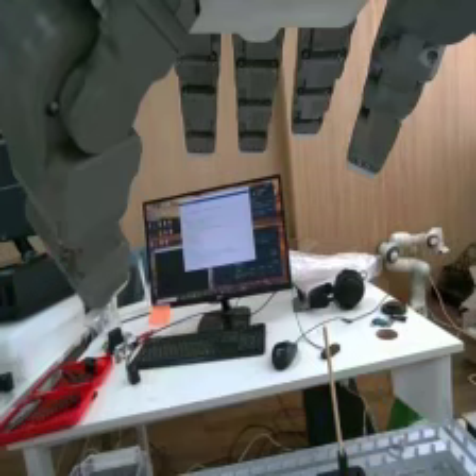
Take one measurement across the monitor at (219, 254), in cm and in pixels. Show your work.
Physical span ≈ 53.9 cm
Edges: (148, 262), (288, 247)
Span in the image = sqrt((288 - 148)^2 + (262 - 247)^2) = 141 px
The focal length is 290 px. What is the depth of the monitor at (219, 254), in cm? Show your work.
Depth = focal length * physical span / span in the image = 290 * 53.9 / 141 = 110.9 cm
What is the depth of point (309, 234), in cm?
251.6
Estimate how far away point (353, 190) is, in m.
2.554
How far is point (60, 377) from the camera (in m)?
0.922
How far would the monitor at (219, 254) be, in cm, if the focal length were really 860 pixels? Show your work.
Depth = focal length * physical span / span in the image = 860 * 53.9 / 141 = 328.8 cm
